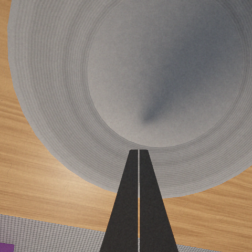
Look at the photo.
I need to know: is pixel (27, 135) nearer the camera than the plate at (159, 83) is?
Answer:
no
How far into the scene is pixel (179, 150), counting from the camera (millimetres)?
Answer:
The camera is 146 mm from pixel (179, 150).
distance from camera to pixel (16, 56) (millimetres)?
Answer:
107 mm from the camera.
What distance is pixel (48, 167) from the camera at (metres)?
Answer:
0.161 m.
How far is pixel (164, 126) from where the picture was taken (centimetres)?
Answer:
Looks like 13.9 cm.
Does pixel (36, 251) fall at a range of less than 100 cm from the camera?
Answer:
no
